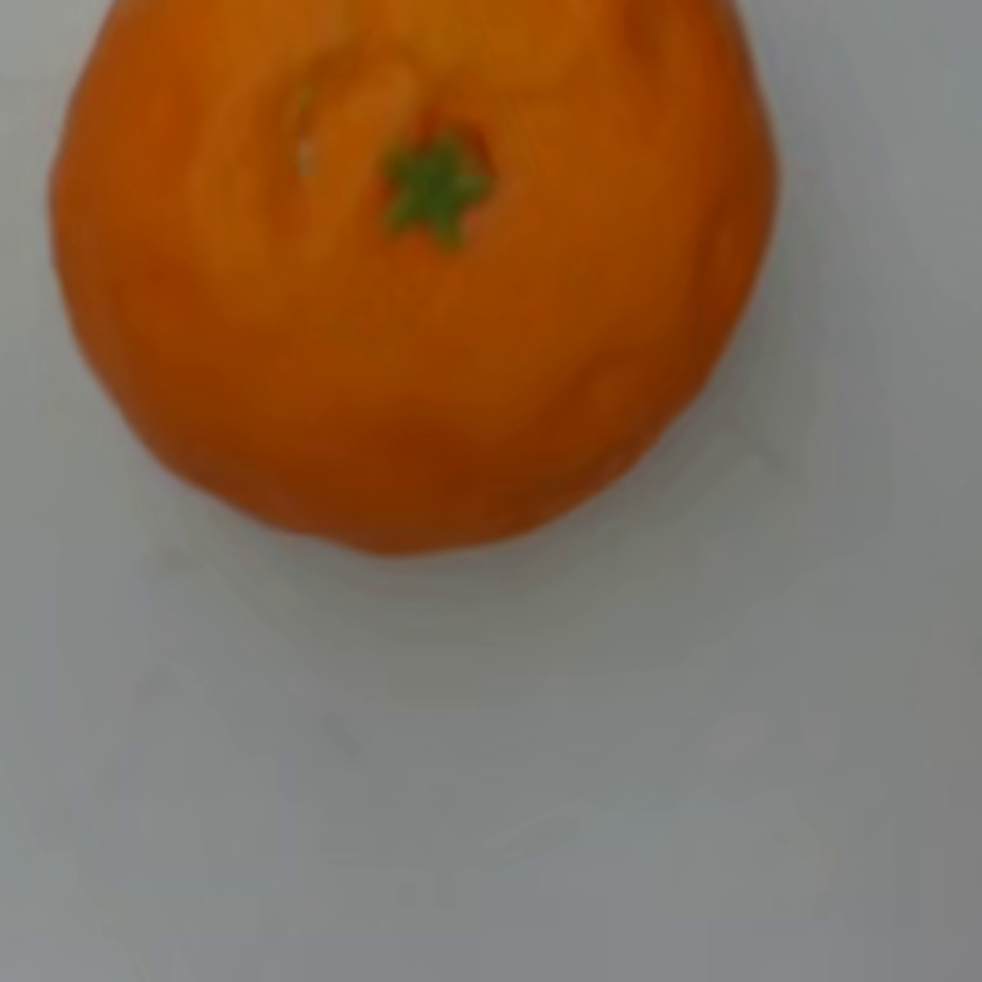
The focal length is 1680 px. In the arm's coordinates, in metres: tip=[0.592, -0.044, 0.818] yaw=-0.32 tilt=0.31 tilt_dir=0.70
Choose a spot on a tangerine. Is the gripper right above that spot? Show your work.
Tangerine: pixel (415, 180)
Where the gripper would land: (248, 547)
Error right in the picture ≈ 0.013 m
Error up in the picture ≈ 0.039 m
Picture right, in the arm's axes = (cos(yaw), sin(yaw)) = (cos(-0.32), sin(-0.32)) = (0.949, -0.315)
Picture up, in the arm's axes = (-sin(yaw), cos(yaw)) = (0.315, 0.949)
Move = error right × picture right + error up × picture up = 0.013 × (0.949, -0.315) + 0.039 × (0.315, 0.949) = (0.025, 0.033) m
Goal = tip + move = (0.592, -0.044) + (0.025, 0.033) = (0.617, -0.011) m
Distance to move = √(0.025² + 0.033²) = 0.041 m
Lined up (within 0.02 m)? 0.041 ≥ 0.02, so no
